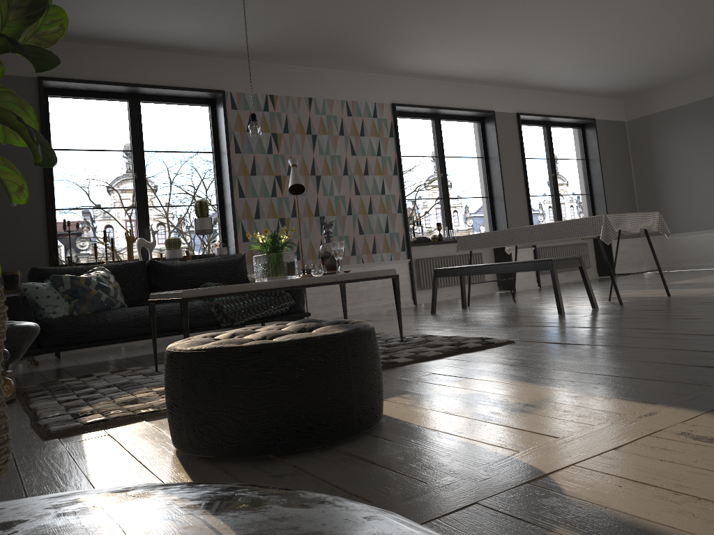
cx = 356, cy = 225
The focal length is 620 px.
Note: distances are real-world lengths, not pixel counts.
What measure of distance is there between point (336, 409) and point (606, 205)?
367 inches

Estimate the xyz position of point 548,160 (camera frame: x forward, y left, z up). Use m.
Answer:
(9.84, -3.05, 1.03)

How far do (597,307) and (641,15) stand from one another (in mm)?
3594

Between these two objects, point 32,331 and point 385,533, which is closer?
point 385,533

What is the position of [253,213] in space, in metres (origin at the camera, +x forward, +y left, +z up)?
(6.80, 1.14, 0.13)

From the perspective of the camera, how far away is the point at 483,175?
29.8ft

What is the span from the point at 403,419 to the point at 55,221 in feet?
16.2

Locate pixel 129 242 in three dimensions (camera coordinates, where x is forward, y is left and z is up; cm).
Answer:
(612, 226, -17)

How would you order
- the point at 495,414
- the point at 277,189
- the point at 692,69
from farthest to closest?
the point at 692,69 → the point at 277,189 → the point at 495,414

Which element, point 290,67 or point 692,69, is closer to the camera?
point 290,67

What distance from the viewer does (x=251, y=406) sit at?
1.77 m

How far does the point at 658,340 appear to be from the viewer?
3.22 meters

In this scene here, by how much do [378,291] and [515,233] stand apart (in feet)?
6.79

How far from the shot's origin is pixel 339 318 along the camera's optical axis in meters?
6.97

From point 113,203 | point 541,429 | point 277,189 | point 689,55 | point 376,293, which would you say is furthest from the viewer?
point 113,203

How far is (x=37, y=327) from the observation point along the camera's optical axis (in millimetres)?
3372

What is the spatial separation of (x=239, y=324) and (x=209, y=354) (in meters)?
3.05

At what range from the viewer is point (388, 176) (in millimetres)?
7840

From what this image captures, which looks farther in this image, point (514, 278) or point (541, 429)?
point (514, 278)

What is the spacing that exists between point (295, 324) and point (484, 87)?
24.1ft

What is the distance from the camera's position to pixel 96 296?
449 cm

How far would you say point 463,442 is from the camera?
1.77m

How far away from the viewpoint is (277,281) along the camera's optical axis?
365cm
